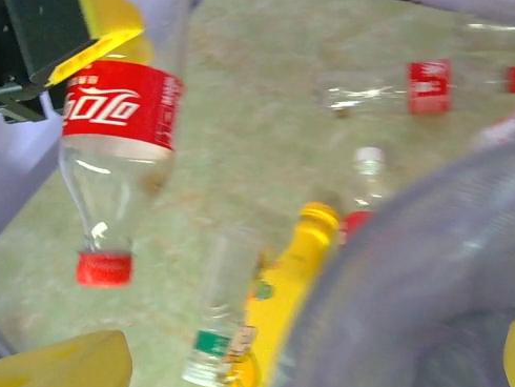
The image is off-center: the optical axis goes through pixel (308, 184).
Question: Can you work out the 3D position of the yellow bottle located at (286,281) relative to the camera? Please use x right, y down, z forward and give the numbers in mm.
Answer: -22, 94, 400

